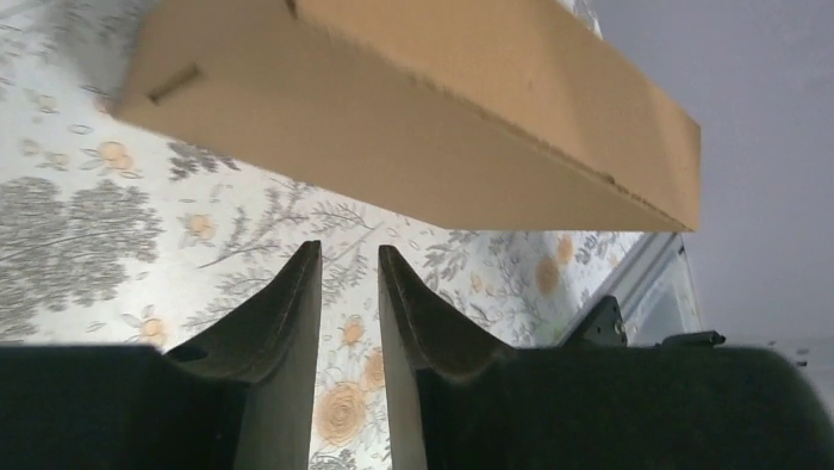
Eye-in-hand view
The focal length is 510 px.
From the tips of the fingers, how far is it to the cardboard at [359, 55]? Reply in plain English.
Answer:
Estimated at 56 mm.
